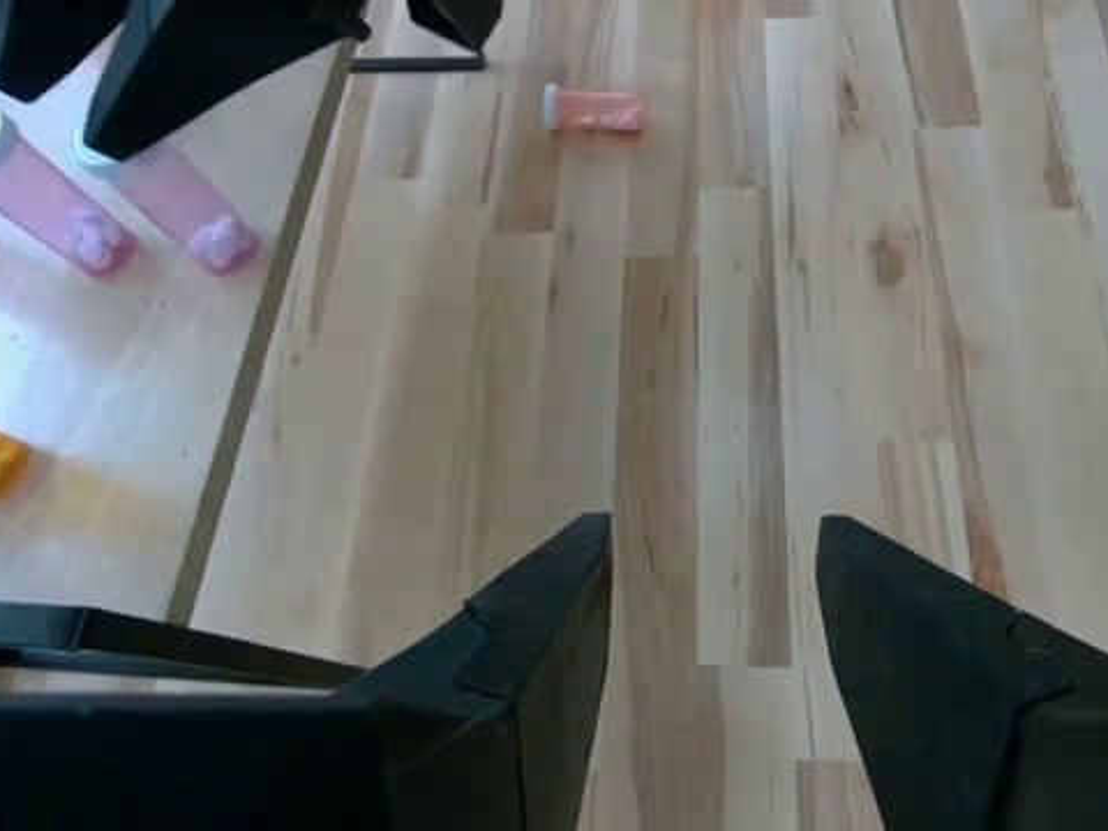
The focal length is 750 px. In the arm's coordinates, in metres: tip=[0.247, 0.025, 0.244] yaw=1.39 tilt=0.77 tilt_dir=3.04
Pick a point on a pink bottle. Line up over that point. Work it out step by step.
Pink bottle: pixel (42, 204)
Going straight down, the gripper lands at: (727, 692)
Error right in the image ≈ -0.239 m
Error up in the image ≈ 0.153 m
Image right, in the arm's axes = (cos(yaw), sin(yaw)) = (cos(1.39), sin(1.39)) = (0.180, 0.984)
Image up, in the arm's axes = (-sin(yaw), cos(yaw)) = (-0.984, 0.180)
Move = error right × image right + error up × image up = -0.239 × (0.180, 0.984) + 0.153 × (-0.984, 0.180) = (-0.194, -0.208) m
Target = tip + move = (0.247, 0.025) + (-0.194, -0.208) = (0.053, -0.183) m
Distance to move = √((-0.194)² + (-0.208)²) = 0.284 m
Already lined up (within 0.02 m)? 0.284 ≥ 0.02, so no
